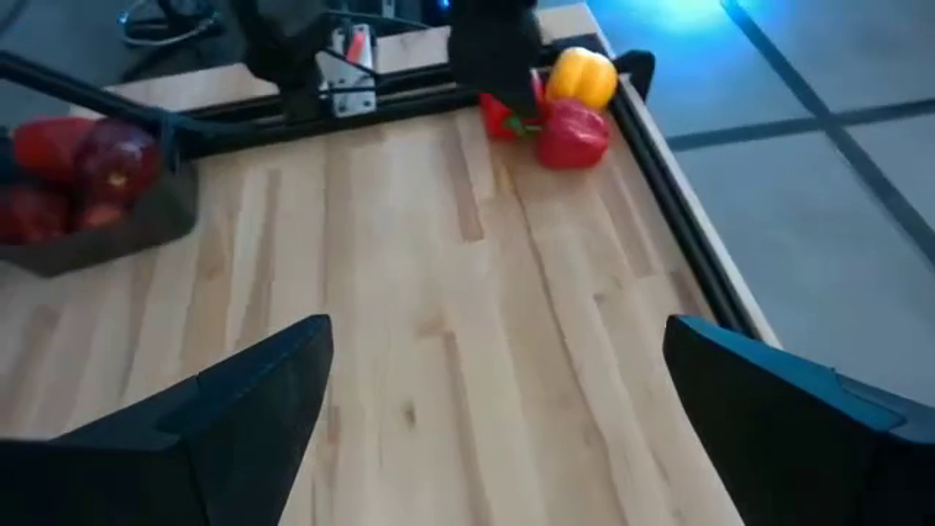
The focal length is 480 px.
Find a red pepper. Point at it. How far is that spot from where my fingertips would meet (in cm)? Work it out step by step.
Where the fingertips would meet: at (511, 343), depth ≈ 10.9 cm
Red pepper: at (573, 143), depth ≈ 49.7 cm
Ahead = object depth - fingertip depth = 49.7 - 10.9 = 38.8 cm
Right of the fingertips ≈ 10.3 cm
Down from the fingertips ≈ -14.3 cm
Straight-line distance = sqrt(ahead^2 + right^2 + down^2) = sqrt(38.8^2 + 10.3^2 + (-14.3)^2) = 42.6 cm
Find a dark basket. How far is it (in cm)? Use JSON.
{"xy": [161, 219], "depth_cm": 50.1}
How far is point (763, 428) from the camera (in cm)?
7.7
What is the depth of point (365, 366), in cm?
42.7
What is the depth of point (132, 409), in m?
0.064
